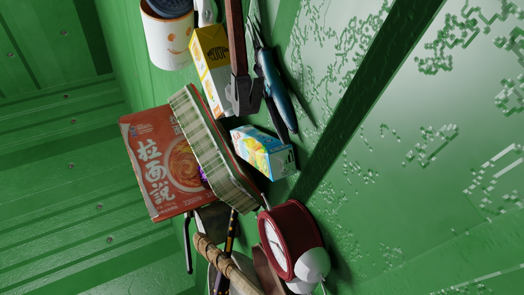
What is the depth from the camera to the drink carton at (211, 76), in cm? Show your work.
Opposite edges: (204, 27), (225, 117)
Real size across the line of sight ≈ 13.0 cm
Size in pixels = √((225 - 204)² + (117 - 27)²) = 92 px
Focal length ≈ 380 px
Depth = focal length × real size / size in pixels = 380 × 13.0 / 92 = 53.7 cm
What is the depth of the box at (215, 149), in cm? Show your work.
Opposite edges: (176, 91), (249, 212)
Real size across the line of sight ≈ 22.0 cm
Size in pixels = √((249 - 176)² + (212 - 91)²) = 141 px
Depth = focal length × real size / size in pixels = 380 × 22.0 / 141 = 59.3 cm
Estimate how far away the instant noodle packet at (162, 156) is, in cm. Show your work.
Opposite edges: (146, 109), (185, 211)
Real size across the line of sight ≈ 22.7 cm
Size in pixels = √((185 - 146)² + (211 - 109)²) = 109 px
Depth = focal length × real size / size in pixels = 380 × 22.7 / 109 = 79.1 cm
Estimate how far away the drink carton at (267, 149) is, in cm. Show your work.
Opposite edges: (235, 128), (294, 173)
Real size across the line of sight ≈ 9.5 cm
Size in pixels = √((294 - 235)² + (173 - 128)²) = 74 px
Depth = focal length × real size / size in pixels = 380 × 9.5 / 74 = 48.8 cm
